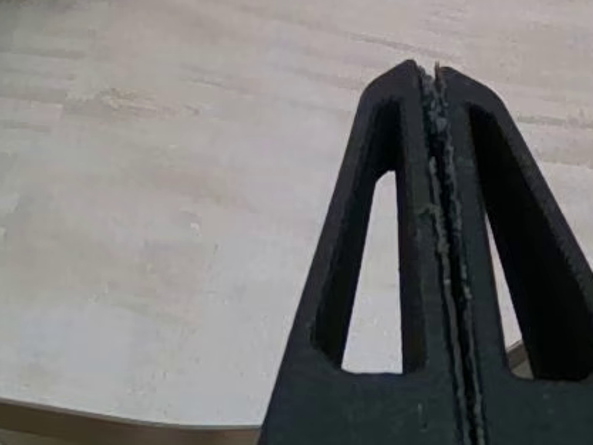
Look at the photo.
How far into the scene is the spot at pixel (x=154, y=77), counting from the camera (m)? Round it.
0.31 m
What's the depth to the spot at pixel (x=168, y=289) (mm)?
268 mm
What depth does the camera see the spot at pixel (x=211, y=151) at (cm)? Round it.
30 cm
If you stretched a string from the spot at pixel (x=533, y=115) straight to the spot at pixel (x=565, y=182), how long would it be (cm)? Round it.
3 cm
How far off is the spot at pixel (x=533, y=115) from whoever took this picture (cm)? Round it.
32 cm
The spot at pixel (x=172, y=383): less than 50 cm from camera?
yes
